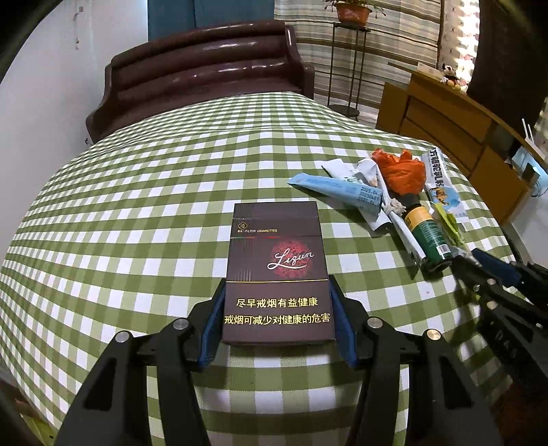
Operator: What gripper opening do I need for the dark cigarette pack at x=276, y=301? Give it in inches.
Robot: 2.1 in
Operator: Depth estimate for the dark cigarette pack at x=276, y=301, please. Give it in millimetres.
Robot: 98 mm
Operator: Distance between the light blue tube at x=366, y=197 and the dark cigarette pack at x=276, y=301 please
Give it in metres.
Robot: 0.104 m
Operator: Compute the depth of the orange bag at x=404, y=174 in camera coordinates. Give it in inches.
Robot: 6.3 in
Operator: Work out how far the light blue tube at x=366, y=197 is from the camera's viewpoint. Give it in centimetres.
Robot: 14.9 cm
